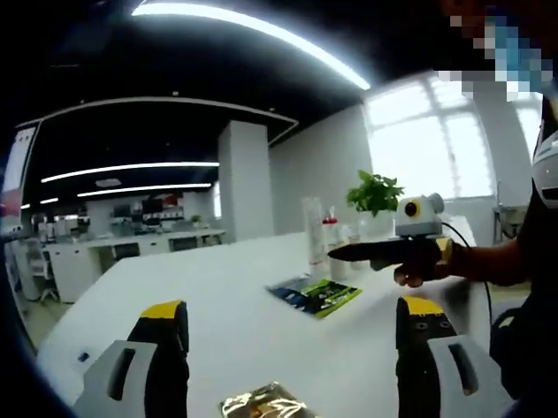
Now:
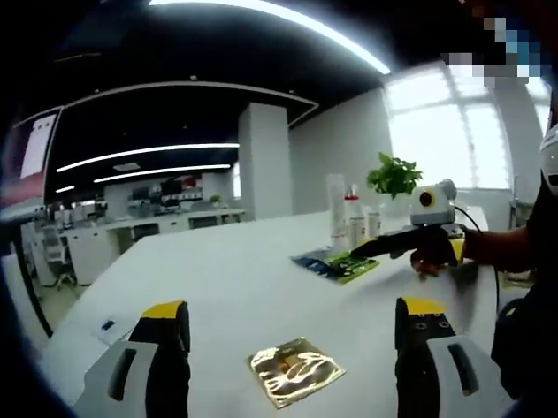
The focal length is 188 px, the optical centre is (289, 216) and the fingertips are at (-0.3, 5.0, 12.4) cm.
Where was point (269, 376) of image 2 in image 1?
out of view
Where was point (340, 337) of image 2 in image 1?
[317, 380]
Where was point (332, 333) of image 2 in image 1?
[307, 374]
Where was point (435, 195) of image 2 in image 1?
[420, 205]
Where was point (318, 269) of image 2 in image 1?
[295, 302]
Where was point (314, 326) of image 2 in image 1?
[288, 366]
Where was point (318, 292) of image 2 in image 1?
[294, 327]
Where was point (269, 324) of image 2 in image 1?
[241, 366]
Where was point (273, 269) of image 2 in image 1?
[248, 301]
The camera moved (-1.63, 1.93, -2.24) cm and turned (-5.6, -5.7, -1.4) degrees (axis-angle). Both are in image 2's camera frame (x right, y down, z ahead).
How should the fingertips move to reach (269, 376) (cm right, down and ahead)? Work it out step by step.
In image 1: out of view, so can't triangulate
Depth ≈ 10.9 cm
Right of the camera ≈ -1.6 cm
Down from the camera ≈ 12.9 cm
Offset = (right, down, depth) - fingertips = (-1.6, 12.9, 10.9) - (-0.3, 5.0, 12.4) = (-1.3, 7.9, -1.5) cm
If I closed now, would that point be between the fingertips? no
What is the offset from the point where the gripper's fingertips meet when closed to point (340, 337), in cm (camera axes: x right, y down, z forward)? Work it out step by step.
In image 1: (317, 380)
Lens distortion: too large to triangulate
Depth ≈ 15.6 cm
Right of the camera ≈ 5.3 cm
Down from the camera ≈ 12.2 cm
Offset = (right, down, depth) - fingertips = (5.3, 12.2, 15.6) - (-0.3, 5.0, 12.4) = (5.6, 7.2, 3.2) cm
If I closed now, would that point be between the fingertips? no
